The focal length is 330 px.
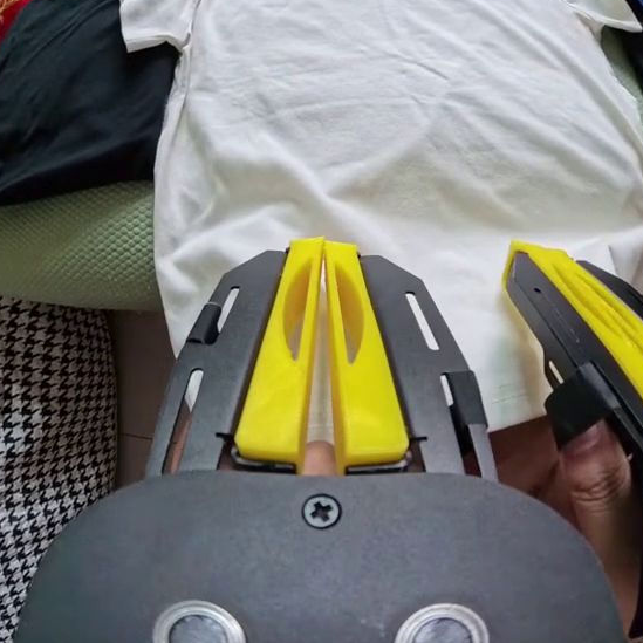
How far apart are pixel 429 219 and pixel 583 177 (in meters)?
0.152

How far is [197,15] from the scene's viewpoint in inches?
9.35

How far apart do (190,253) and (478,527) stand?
0.811 ft

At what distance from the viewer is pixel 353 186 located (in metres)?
0.226

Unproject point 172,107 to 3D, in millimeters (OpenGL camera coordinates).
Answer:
(-140, 190, -240)

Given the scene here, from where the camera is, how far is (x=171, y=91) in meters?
0.240

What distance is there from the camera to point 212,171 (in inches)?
9.48

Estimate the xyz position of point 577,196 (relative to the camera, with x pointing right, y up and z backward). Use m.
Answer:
(0.213, 0.094, -0.208)

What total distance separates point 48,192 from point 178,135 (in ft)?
0.478

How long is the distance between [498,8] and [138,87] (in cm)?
39.8

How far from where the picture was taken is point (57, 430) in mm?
493

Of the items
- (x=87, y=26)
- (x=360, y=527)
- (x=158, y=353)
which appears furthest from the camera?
(x=158, y=353)

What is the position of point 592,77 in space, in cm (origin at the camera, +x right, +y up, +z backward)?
(28.7, 23.7, -20.5)

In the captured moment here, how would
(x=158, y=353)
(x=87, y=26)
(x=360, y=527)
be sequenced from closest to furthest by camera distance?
(x=360, y=527) → (x=87, y=26) → (x=158, y=353)

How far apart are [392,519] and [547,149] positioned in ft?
0.955

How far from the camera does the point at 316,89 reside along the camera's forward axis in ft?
0.774

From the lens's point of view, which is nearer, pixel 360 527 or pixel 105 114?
pixel 360 527

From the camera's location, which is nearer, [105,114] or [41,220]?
[105,114]

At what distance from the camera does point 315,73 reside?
23.7 cm

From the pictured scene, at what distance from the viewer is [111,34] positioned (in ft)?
0.697

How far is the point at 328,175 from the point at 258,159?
5.8 centimetres

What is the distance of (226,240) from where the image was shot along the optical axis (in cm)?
23.4

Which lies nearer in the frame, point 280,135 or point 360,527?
point 360,527
